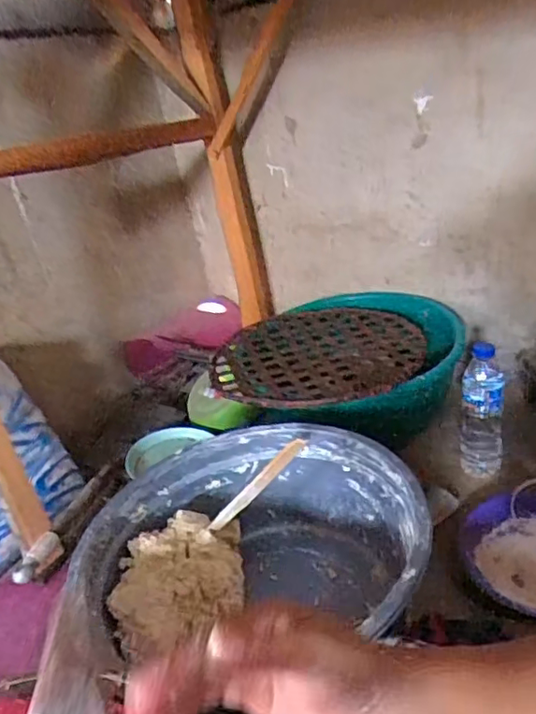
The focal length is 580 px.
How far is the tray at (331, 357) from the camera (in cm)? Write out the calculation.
Edge pixels: (209, 367), (428, 349)
Real size ≈ 41.4 cm
Size in the image = √((428 - 209)² + (367 - 349)²) = 220 px
Distance = focal length × real size / size in the image = 580 × 41.4 / 220 = 109.1 cm
